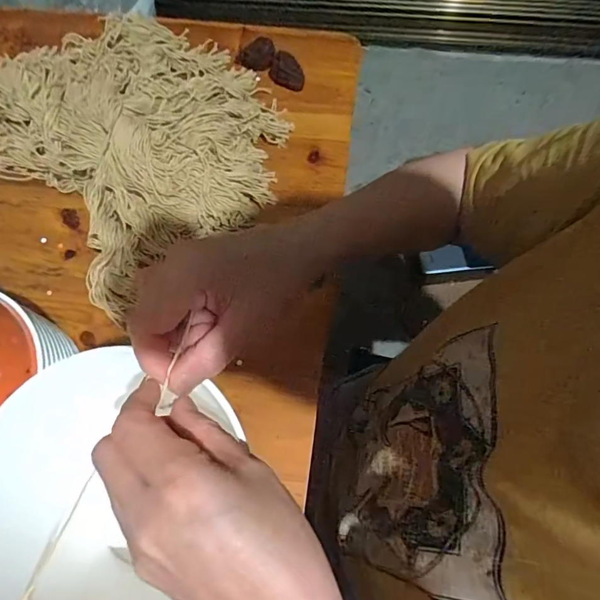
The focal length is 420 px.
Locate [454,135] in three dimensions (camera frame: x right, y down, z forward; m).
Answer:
(0.489, -0.519, 1.391)

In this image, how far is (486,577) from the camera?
0.706 feet

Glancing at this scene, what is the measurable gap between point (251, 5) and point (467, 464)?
1.679 m

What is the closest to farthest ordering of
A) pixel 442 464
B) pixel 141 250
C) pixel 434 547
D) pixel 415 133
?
pixel 434 547 < pixel 442 464 < pixel 141 250 < pixel 415 133

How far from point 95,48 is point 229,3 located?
4.088 ft

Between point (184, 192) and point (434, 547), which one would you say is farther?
point (184, 192)

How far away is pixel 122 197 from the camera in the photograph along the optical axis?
1.382 feet

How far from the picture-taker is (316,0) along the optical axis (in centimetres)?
141.4

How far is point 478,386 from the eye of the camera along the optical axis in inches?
10.55

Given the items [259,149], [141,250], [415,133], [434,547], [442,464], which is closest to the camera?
[434,547]

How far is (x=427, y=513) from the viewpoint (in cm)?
26.9

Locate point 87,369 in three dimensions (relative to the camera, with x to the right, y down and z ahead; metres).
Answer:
(-0.152, 0.050, 0.297)

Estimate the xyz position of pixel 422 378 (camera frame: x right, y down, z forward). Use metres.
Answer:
(0.092, 0.060, 0.320)

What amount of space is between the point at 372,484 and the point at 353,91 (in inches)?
16.60

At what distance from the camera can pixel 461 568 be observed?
0.756 feet

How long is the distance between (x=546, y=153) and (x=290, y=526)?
0.892ft

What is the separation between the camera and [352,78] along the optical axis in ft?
1.672

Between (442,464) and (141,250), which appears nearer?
(442,464)

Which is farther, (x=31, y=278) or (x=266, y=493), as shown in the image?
(x=31, y=278)

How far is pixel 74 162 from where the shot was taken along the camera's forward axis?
421mm

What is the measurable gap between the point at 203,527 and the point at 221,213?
1.018 ft

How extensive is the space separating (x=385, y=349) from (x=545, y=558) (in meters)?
0.529

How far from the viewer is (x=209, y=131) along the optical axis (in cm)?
41.7
